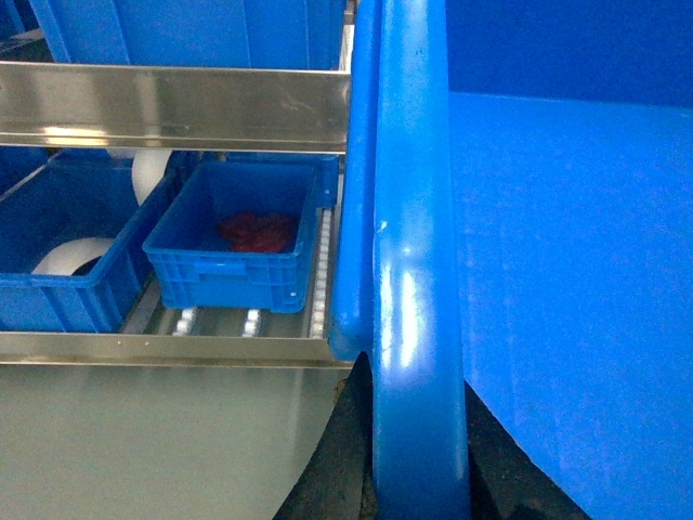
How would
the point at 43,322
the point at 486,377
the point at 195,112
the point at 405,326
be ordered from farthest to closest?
1. the point at 43,322
2. the point at 195,112
3. the point at 486,377
4. the point at 405,326

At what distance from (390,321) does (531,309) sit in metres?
0.193

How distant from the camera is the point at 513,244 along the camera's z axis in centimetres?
26.2

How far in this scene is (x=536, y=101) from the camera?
0.305 metres

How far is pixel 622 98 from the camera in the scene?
30.6 centimetres

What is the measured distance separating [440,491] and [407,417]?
0.011m

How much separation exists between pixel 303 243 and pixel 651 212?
713 mm

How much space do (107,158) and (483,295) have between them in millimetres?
1190

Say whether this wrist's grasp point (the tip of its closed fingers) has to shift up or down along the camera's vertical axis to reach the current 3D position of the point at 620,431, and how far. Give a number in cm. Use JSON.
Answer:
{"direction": "down", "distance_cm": 6.0}

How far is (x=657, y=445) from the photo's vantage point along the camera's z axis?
0.220 meters

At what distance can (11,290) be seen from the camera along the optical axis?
0.809 meters

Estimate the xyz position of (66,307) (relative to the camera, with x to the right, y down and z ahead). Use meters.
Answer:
(-0.563, 0.072, 0.845)

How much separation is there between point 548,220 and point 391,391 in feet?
0.768

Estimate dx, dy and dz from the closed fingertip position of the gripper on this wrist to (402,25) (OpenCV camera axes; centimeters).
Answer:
(0.3, -8.4, 0.8)

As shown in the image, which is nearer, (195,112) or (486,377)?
(486,377)

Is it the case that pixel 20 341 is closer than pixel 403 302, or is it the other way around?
pixel 403 302

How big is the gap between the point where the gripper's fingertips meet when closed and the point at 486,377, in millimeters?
144

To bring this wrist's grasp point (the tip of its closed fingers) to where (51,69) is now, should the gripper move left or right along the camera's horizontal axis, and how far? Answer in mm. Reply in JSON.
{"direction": "left", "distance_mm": 342}

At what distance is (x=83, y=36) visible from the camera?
0.470m

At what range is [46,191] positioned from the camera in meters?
1.111

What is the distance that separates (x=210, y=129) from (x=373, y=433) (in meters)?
0.522

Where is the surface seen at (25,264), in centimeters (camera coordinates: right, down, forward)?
(-81.1, -1.4, 106.5)

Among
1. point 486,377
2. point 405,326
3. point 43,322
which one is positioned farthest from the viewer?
point 43,322

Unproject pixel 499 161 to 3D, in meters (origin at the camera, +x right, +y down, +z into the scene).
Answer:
(0.094, -0.071, 0.284)

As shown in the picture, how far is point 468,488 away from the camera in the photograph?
6.8 cm

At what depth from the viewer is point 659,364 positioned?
23.9 cm

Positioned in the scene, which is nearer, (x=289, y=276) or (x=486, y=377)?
(x=486, y=377)
